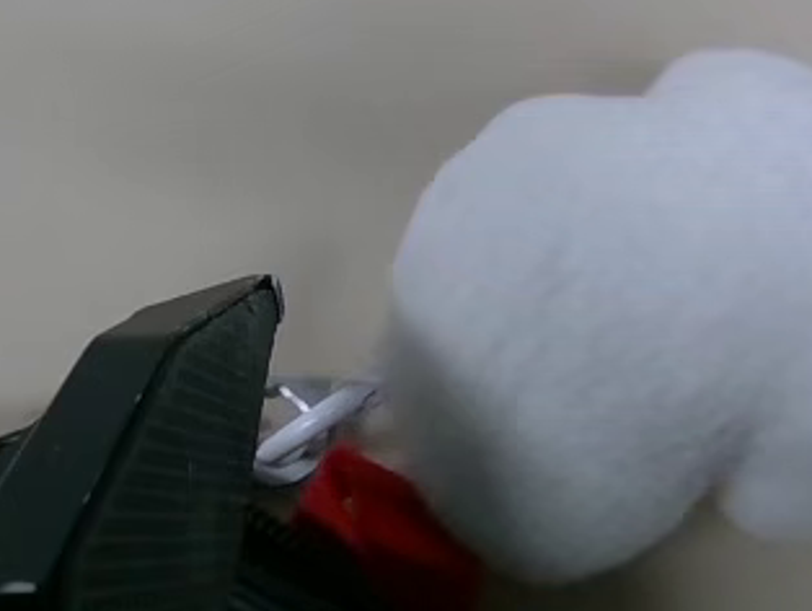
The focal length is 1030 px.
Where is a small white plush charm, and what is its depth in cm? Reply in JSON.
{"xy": [686, 301], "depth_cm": 9.2}
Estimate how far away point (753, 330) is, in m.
0.09
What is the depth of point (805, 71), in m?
0.11
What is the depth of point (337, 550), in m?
0.10
